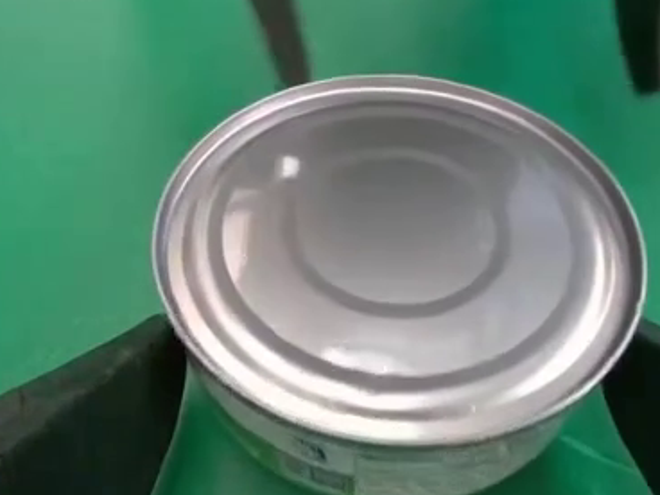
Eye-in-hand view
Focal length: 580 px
Which one is closer up, the surface at column 347, row 178 or the surface at column 560, row 375?
The surface at column 560, row 375.
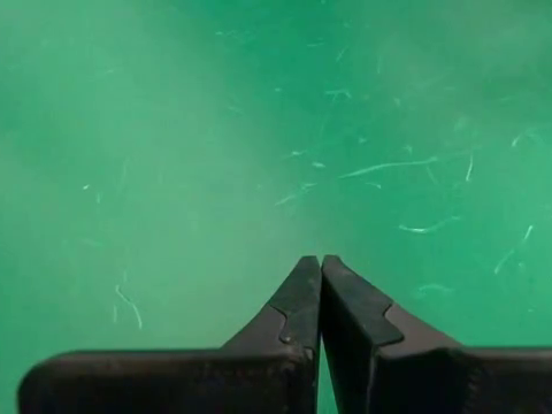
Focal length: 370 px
Which one is closer up, the surface at column 89, row 168 or the surface at column 248, row 258?
The surface at column 248, row 258.
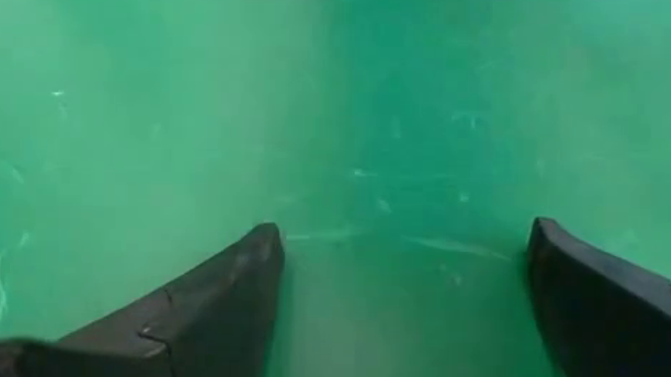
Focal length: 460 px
Which one is closer up, the surface at column 241, row 262 or the surface at column 482, row 192?
The surface at column 241, row 262.
